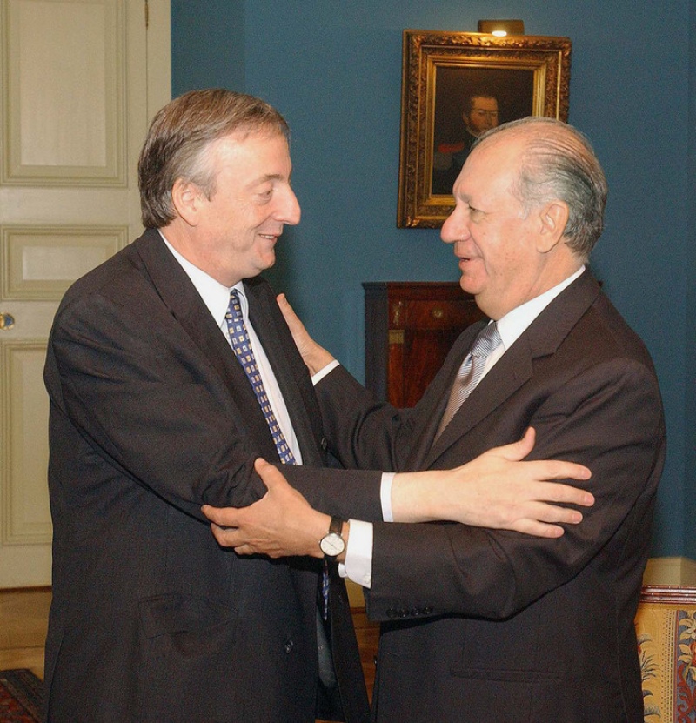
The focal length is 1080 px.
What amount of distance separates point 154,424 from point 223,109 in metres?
0.70

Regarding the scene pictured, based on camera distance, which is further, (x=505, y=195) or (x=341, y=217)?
(x=341, y=217)

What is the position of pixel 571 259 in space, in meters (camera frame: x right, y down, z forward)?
(0.47, -0.21, 2.27)

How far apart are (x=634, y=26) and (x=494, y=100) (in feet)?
3.07

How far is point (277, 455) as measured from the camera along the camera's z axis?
7.52ft

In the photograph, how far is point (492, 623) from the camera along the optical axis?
2.10 meters

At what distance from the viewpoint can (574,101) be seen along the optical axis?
18.3 ft

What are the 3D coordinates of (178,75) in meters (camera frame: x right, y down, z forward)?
(-0.94, -1.58, 5.96)

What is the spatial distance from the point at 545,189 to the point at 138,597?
1.16m

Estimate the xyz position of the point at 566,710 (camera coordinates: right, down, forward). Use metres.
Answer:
(0.42, 0.67, 2.05)

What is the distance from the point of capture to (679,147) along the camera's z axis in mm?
5754

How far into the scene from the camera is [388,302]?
5.13 meters

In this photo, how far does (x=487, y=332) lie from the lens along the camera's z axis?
2473 millimetres

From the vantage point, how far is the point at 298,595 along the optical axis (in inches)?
91.4

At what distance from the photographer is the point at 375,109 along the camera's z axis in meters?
5.31

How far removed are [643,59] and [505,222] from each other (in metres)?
3.82

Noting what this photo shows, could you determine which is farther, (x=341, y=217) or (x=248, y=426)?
(x=341, y=217)

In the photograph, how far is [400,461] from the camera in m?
2.71

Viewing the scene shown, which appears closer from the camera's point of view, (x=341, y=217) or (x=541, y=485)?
(x=541, y=485)

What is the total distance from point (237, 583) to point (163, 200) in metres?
0.83

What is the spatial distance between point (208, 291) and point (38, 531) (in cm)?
406
